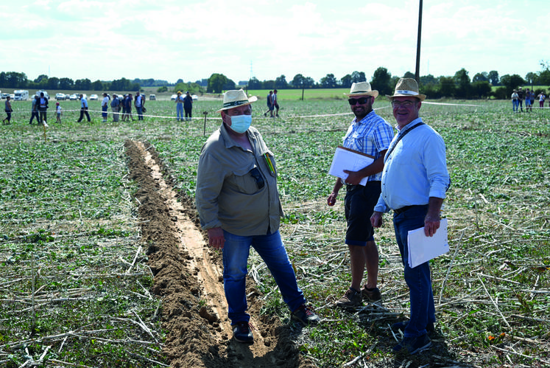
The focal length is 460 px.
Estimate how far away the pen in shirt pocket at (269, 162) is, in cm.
475.4
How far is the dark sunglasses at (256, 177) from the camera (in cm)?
456.2
